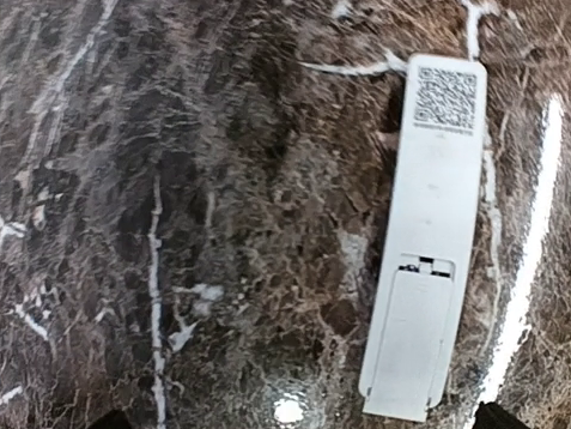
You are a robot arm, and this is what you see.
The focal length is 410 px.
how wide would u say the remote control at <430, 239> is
around 3.5 cm

